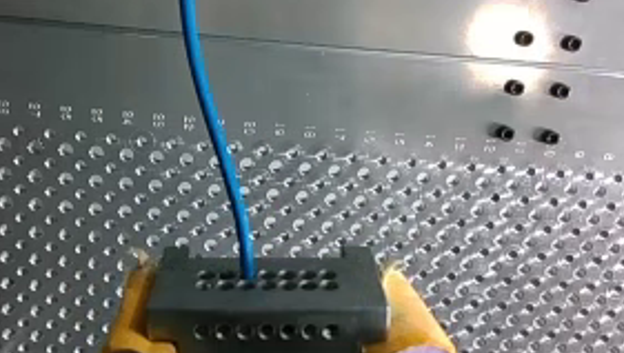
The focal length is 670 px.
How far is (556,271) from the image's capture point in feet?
1.60

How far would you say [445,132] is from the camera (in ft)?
1.48

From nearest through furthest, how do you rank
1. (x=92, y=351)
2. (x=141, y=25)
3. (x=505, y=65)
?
(x=141, y=25), (x=505, y=65), (x=92, y=351)

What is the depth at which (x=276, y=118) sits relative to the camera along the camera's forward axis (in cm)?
43.9

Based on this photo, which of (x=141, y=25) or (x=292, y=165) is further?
(x=292, y=165)

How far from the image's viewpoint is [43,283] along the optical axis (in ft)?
1.50

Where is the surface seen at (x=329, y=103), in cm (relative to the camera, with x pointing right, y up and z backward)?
(1.1, 4.8, -43.9)

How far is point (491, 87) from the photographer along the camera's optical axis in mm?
446

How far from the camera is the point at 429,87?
44.2 cm

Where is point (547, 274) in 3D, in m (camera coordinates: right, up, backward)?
(0.166, -0.069, -0.488)

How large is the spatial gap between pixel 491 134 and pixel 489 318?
0.14 metres

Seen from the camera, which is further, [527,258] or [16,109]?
[527,258]

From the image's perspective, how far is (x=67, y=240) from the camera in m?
0.45

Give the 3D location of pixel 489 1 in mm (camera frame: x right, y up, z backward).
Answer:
(109, 108, -430)

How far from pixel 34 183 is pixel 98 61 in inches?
3.72

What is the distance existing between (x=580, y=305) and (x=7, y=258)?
0.41 m

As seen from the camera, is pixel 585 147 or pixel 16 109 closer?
pixel 16 109

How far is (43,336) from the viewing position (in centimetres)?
46.8

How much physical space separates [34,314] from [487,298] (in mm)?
325

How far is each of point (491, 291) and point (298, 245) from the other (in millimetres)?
144

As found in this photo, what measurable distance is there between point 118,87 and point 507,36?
24.8 centimetres

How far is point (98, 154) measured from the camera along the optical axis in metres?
0.43

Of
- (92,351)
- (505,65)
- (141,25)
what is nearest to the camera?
(141,25)
